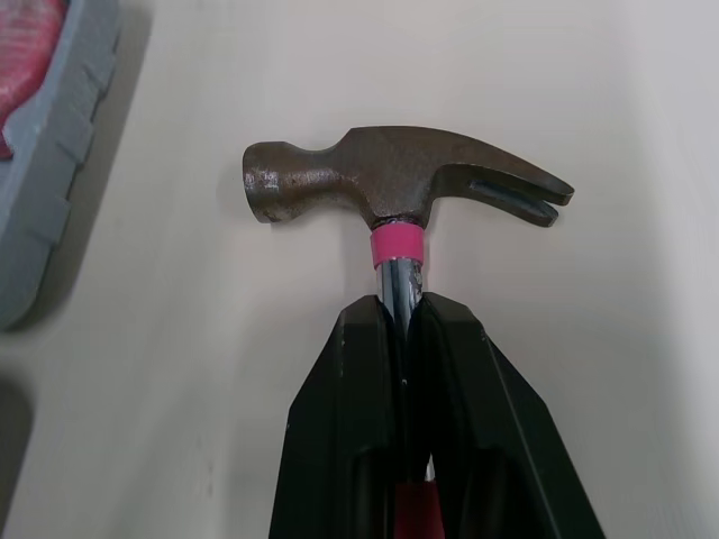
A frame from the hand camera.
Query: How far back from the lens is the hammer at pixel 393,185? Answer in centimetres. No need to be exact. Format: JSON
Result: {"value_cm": 10}
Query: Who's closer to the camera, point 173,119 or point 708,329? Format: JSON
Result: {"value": "point 708,329"}
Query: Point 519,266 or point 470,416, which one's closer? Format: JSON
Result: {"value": "point 470,416"}
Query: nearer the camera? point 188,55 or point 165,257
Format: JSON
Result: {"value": "point 165,257"}
